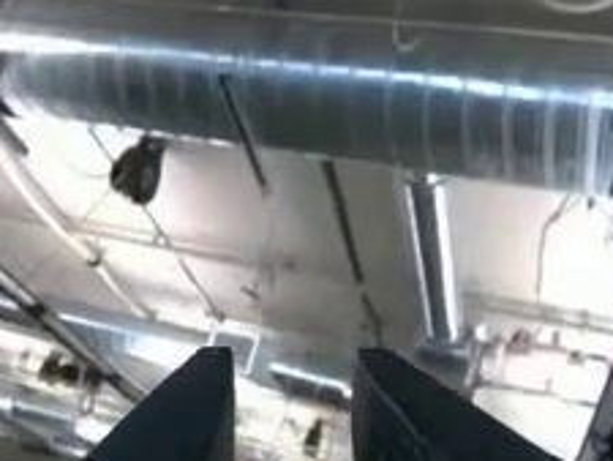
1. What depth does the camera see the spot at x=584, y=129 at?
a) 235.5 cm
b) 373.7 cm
a
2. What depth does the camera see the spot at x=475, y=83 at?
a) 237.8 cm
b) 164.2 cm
a
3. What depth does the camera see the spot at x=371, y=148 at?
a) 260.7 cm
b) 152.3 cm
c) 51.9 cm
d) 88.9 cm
a
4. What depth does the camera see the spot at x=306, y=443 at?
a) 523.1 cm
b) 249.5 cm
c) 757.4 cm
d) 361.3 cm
a
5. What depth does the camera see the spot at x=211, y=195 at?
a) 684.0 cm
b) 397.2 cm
b
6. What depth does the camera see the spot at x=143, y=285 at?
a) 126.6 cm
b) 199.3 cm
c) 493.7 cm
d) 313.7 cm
c
